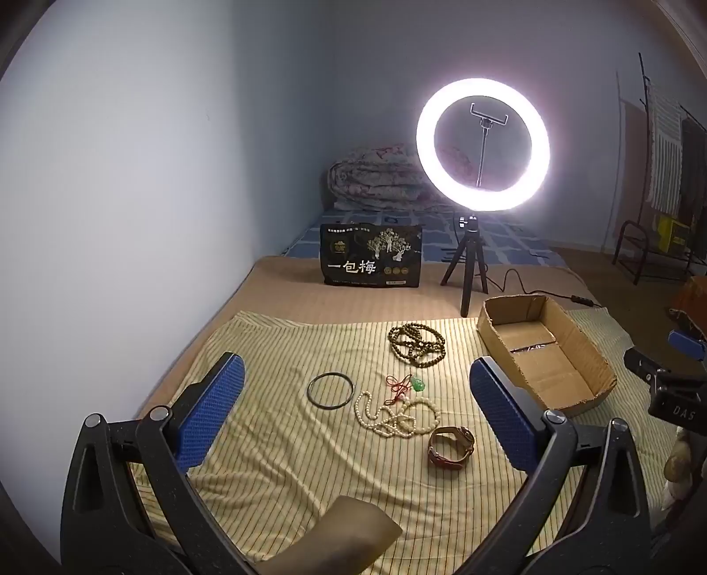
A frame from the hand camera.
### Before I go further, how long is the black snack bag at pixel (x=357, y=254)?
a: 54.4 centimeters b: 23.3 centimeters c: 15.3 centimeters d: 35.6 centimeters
b: 23.3 centimeters

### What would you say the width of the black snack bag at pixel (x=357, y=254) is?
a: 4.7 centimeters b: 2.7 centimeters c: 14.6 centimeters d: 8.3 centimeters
c: 14.6 centimeters

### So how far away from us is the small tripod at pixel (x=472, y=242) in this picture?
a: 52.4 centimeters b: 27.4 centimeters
a: 52.4 centimeters

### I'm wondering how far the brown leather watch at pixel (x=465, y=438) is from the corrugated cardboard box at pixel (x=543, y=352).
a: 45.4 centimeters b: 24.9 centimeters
b: 24.9 centimeters

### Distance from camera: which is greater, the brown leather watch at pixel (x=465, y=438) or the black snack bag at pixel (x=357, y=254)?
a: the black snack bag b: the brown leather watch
a: the black snack bag

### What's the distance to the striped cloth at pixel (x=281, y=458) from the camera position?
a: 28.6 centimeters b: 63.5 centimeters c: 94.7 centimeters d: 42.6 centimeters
a: 28.6 centimeters

